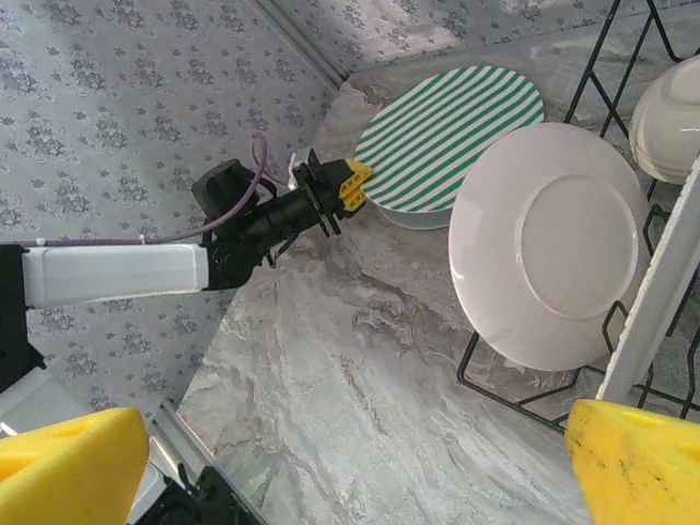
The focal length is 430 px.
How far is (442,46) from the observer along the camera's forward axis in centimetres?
70.0

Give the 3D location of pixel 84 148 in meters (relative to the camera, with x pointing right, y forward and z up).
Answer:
(-0.402, 0.637, 0.173)

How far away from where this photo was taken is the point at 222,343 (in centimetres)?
74.3

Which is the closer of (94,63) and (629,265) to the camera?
(629,265)

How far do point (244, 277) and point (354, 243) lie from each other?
7.01 inches

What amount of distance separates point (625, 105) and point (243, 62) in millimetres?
619

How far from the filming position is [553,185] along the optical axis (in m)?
0.32

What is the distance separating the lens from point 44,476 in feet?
0.21

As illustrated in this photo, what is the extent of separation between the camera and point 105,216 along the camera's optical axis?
67.2 cm

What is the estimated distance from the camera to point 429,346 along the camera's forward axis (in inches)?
19.05

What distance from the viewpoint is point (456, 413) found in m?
0.43

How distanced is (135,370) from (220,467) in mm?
255

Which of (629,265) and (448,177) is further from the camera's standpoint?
(448,177)

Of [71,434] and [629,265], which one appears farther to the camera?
[629,265]

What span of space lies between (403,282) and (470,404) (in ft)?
0.58

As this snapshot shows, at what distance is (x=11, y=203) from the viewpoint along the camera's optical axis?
0.59m

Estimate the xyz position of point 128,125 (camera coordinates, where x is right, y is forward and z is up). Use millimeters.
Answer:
(-353, 671, 218)
